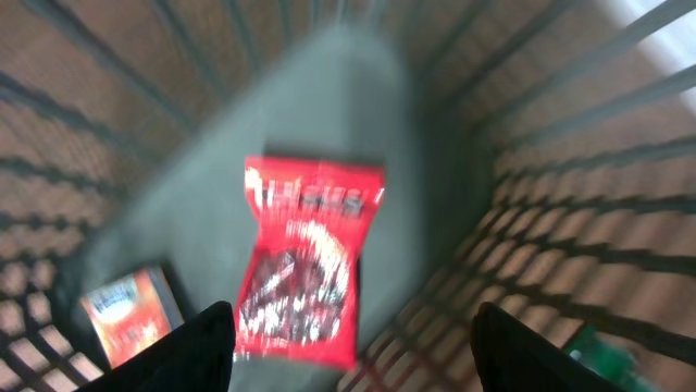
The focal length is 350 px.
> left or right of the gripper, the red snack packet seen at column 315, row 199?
Left
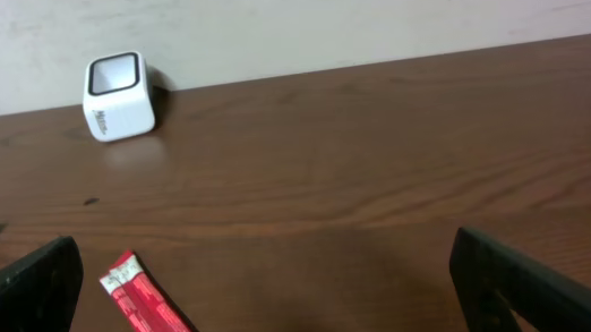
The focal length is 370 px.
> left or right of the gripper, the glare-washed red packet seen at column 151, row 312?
Left
